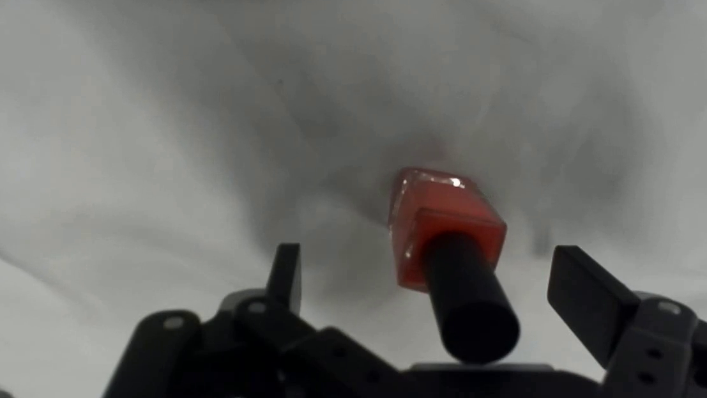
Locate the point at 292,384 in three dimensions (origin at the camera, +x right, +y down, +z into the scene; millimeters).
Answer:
(-12, 37, 94)

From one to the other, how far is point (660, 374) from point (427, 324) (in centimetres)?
11.2

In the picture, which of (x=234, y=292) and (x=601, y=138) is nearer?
(x=601, y=138)

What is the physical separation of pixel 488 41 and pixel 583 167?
0.06 m

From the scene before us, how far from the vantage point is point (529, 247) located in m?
0.18

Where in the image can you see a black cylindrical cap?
(471, 308)

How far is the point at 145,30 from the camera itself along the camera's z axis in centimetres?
15.6

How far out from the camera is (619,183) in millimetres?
174

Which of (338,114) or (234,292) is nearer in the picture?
(338,114)

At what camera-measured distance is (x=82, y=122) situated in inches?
6.57

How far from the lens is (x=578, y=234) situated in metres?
0.18

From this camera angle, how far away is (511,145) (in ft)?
0.55

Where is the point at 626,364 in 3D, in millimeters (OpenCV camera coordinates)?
(51, 31, 90)

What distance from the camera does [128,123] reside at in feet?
0.55

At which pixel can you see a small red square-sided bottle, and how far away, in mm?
(441,200), 142 mm

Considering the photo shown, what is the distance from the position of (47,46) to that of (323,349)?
0.14m

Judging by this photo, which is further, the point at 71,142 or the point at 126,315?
the point at 126,315

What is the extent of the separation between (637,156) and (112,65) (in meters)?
0.19

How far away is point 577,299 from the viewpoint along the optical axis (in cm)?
14.6
